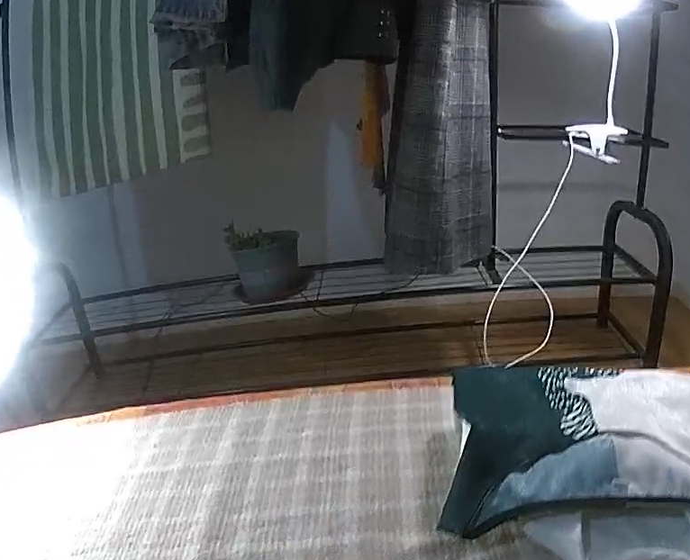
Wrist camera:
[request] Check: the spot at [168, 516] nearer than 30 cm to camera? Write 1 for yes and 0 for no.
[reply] 0
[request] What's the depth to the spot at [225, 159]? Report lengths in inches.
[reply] Approximately 59.8 in.
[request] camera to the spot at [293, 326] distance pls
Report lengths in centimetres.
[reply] It's roughly 153.1 cm from the lens.
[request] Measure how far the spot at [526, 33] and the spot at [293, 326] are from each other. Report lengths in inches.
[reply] About 39.4 in apart.
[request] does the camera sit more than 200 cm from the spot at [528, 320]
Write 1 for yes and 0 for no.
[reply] 0
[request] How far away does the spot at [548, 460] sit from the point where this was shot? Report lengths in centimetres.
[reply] Roughly 40.4 cm.
